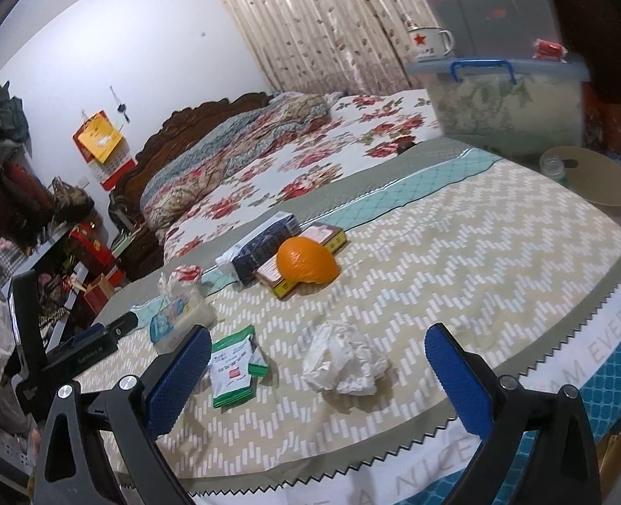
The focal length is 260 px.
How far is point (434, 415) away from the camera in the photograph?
0.476 ft

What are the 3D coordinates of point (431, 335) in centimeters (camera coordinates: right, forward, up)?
(5.4, 10.4, -3.7)

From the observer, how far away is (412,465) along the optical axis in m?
0.123

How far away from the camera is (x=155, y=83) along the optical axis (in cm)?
166.0

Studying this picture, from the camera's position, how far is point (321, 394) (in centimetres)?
19.5

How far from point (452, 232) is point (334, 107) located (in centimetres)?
149.6

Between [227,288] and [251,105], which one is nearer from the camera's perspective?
[227,288]

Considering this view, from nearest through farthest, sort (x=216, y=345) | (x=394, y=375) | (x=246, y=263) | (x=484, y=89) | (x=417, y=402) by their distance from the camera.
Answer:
(x=417, y=402) → (x=394, y=375) → (x=216, y=345) → (x=246, y=263) → (x=484, y=89)

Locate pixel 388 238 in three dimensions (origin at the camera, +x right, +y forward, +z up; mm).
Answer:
(100, 325, 18)

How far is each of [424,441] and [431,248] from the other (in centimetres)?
20.6

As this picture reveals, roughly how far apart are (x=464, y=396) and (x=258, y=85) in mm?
2729

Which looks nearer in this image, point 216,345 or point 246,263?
point 216,345

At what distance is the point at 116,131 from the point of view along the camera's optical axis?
159.4 centimetres

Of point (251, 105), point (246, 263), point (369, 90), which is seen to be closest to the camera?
point (246, 263)

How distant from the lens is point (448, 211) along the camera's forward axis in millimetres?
314

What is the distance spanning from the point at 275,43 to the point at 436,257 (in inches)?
89.96

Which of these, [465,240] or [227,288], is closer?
[465,240]

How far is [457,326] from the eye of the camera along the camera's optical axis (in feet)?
0.626

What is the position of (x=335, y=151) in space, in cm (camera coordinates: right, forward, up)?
(9.5, 96.0, 39.2)

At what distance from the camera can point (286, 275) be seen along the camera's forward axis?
30.1 cm

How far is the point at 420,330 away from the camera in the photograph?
0.206 meters

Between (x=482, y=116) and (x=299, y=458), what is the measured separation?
691 mm

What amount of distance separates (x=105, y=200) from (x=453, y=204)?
2.501 m
